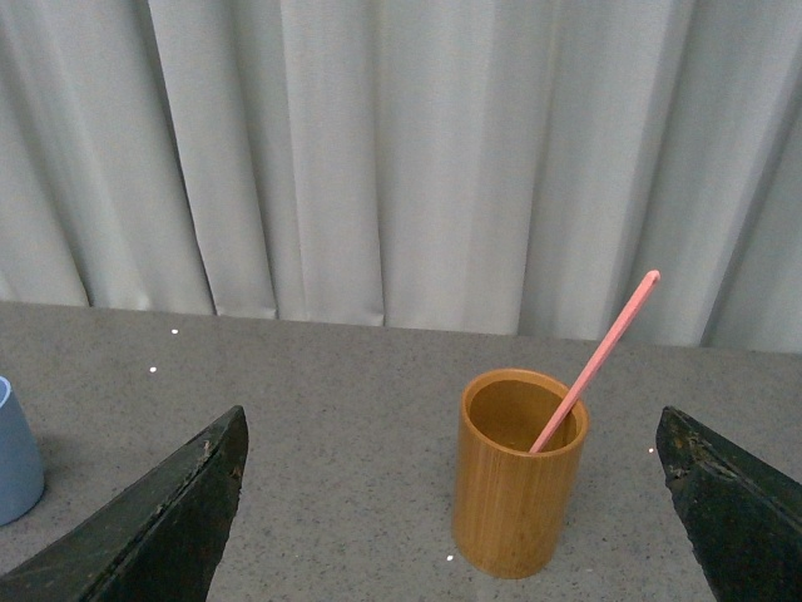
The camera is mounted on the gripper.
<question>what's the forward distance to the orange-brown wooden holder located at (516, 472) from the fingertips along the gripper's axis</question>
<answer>0.136 metres</answer>
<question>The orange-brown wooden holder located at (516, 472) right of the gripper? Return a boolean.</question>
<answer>true</answer>
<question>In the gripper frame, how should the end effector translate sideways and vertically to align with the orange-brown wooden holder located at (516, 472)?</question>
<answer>0.062 metres right; 0.169 metres down</answer>
